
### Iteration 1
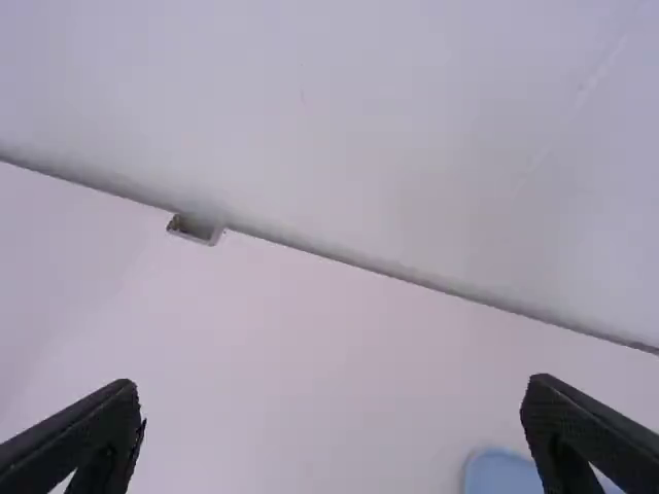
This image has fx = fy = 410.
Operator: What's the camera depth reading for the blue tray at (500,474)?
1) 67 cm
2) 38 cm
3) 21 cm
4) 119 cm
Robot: 2
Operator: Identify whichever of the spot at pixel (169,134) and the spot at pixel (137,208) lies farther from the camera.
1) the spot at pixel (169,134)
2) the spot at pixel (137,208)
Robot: 2
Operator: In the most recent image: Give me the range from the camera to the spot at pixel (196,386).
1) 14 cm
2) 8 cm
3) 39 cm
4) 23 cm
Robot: 3
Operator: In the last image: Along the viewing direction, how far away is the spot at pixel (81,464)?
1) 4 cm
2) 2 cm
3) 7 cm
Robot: 3

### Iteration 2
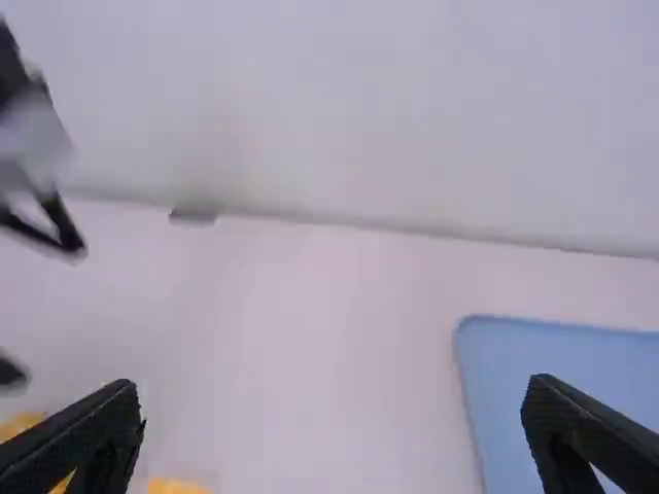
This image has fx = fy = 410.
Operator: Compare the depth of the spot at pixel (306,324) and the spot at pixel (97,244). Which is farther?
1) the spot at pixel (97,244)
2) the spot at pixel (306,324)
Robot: 1
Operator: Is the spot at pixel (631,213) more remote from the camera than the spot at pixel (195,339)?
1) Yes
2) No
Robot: 1

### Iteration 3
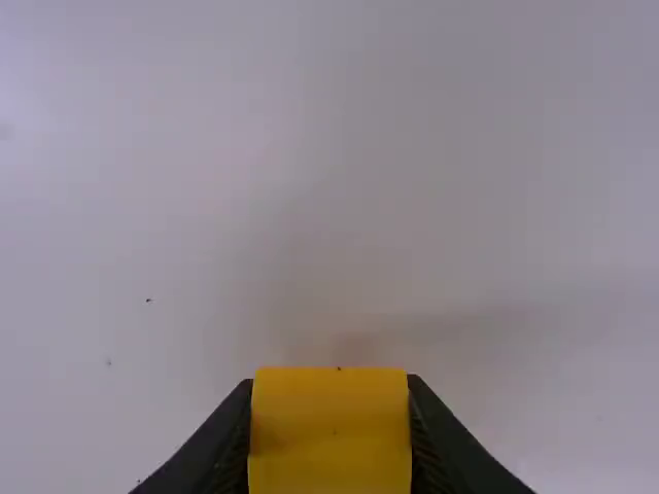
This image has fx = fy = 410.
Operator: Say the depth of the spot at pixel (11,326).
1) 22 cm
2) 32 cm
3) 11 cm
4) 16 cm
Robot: 3
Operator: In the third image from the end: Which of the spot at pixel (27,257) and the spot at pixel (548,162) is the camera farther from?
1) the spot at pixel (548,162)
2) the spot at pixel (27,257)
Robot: 2

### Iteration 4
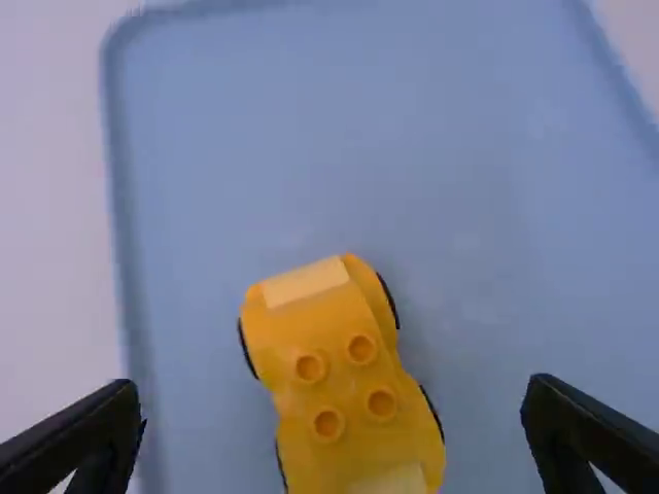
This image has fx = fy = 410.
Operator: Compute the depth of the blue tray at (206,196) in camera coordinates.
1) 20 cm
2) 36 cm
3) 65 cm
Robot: 1
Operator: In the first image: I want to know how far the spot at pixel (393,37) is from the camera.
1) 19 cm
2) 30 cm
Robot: 2
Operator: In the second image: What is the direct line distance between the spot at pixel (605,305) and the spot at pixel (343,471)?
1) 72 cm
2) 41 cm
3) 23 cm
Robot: 2
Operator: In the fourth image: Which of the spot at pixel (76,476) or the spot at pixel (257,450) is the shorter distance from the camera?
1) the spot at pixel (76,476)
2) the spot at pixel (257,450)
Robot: 1
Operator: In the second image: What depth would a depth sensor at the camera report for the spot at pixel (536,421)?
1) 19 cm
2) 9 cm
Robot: 2
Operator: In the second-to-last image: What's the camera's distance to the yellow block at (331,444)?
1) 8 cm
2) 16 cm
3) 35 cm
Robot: 1
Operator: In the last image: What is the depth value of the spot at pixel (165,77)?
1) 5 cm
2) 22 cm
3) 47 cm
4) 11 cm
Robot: 2
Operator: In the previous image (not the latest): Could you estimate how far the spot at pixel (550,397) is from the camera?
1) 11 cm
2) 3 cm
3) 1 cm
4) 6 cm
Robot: 1
